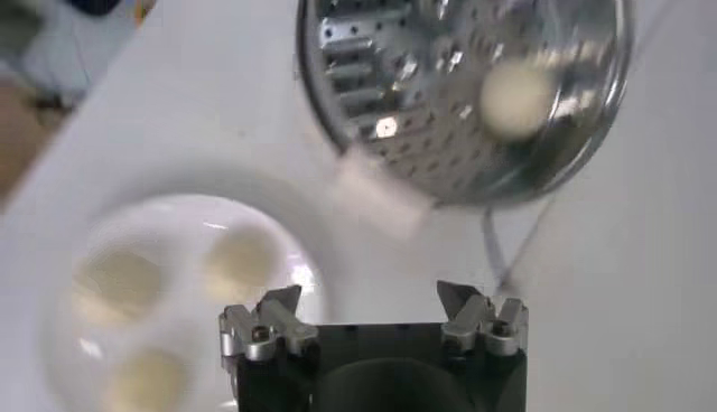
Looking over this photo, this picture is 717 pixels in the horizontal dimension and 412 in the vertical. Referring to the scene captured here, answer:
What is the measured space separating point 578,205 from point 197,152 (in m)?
0.576

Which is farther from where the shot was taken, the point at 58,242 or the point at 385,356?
the point at 58,242

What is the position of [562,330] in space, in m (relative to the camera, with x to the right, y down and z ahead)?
(0.332, 0.194, 0.603)

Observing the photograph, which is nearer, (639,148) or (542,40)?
(542,40)

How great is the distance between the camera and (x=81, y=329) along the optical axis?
42.0 cm

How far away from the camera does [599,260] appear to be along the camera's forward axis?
0.612m

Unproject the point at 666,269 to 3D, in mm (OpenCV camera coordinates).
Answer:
(546, 101, 654)

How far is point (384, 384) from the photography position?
5.17 inches

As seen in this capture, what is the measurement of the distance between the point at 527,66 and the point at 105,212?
18.84 inches

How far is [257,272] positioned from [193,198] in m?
0.117

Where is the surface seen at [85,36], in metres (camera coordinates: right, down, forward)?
(-0.620, -0.397, 0.821)

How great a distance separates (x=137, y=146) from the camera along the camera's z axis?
0.426 m

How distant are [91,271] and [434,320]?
1.462ft

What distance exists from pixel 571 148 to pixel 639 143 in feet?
1.310

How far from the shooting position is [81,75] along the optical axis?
833mm

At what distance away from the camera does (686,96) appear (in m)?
0.640

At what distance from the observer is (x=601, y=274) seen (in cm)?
61.5

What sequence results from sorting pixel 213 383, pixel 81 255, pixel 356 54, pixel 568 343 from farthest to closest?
pixel 568 343 → pixel 213 383 → pixel 81 255 → pixel 356 54

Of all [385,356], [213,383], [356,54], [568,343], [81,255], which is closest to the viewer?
[385,356]

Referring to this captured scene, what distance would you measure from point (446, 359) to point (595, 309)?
601 millimetres

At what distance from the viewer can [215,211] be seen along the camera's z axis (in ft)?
1.428

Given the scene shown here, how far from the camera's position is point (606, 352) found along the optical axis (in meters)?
0.636

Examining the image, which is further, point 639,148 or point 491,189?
point 639,148
